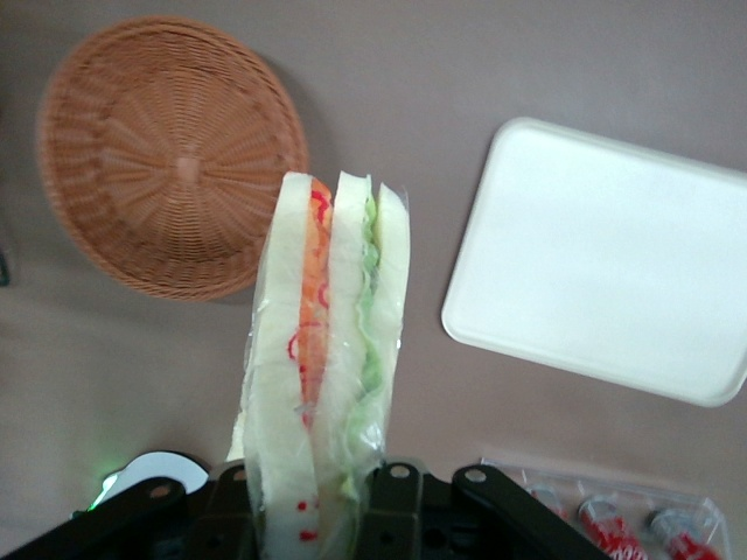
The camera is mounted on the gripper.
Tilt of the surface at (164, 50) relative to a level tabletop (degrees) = 57
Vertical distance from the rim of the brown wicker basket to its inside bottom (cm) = 4.4
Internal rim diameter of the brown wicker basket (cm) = 26.7
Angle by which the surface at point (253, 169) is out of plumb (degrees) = 89
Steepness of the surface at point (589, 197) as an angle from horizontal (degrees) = 1
